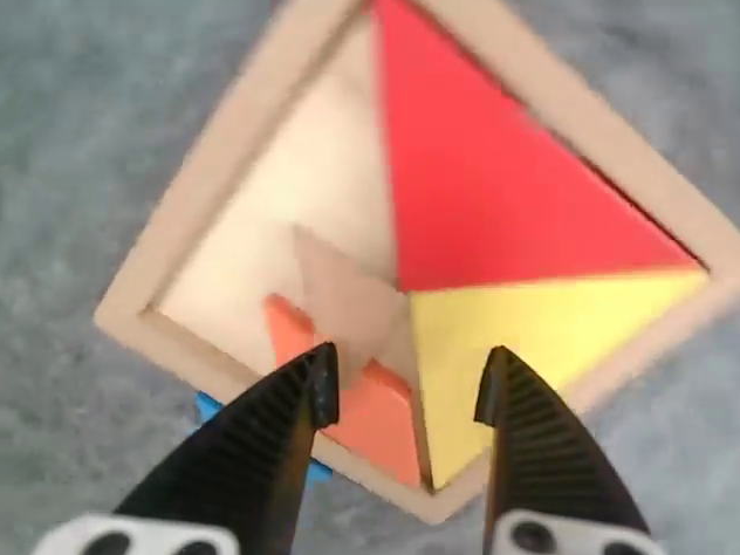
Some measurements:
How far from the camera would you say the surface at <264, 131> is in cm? 12.6 cm, roughly.
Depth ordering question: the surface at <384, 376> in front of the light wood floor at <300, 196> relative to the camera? no
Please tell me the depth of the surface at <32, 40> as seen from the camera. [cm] Estimated at 11.8 cm.
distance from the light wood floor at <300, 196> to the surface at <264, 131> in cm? ~1.8 cm
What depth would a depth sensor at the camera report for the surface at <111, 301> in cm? About 14.8 cm.
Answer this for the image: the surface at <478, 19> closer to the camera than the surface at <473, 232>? yes
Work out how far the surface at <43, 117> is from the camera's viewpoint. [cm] The surface at <43, 117> sits about 12.7 cm away.
